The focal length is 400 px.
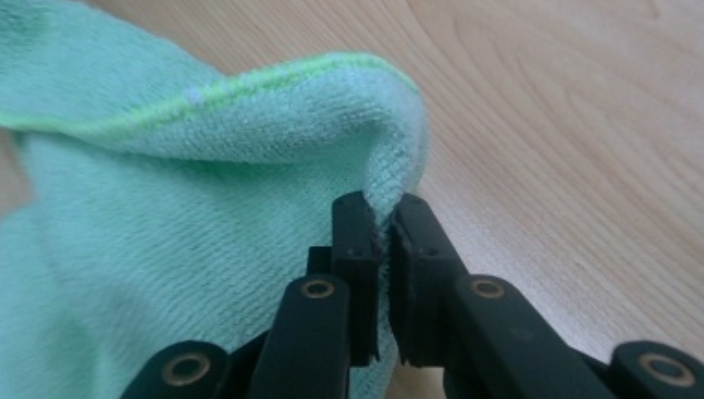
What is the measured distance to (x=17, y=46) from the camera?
15.7 cm

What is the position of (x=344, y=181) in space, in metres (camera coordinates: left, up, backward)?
(0.002, 0.006, -0.127)

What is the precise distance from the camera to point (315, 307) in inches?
2.59

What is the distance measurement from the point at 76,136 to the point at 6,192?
0.186ft

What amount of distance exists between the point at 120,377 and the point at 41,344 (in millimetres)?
36

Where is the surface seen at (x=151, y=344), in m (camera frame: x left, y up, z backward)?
(0.050, -0.036, -0.098)

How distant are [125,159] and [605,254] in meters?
0.164

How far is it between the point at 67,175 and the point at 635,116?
201 mm

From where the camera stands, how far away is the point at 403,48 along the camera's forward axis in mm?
166

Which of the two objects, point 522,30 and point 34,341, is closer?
point 34,341

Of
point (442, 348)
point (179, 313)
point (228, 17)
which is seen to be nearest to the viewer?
point (442, 348)

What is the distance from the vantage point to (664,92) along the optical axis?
14.4 cm

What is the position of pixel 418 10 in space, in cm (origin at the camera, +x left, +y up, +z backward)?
(-2.9, 8.2, -17.4)

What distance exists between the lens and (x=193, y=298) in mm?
105

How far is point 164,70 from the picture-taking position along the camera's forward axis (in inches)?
6.05

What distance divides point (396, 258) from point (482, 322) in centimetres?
2.9

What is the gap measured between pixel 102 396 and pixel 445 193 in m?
0.117

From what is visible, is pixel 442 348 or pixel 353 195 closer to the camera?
pixel 442 348

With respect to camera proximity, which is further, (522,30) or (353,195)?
(522,30)

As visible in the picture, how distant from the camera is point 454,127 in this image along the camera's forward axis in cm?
14.9

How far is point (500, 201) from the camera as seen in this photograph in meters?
0.136

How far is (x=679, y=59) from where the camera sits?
14.9 cm

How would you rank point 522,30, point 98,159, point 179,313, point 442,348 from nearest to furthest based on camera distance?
point 442,348 < point 179,313 < point 98,159 < point 522,30
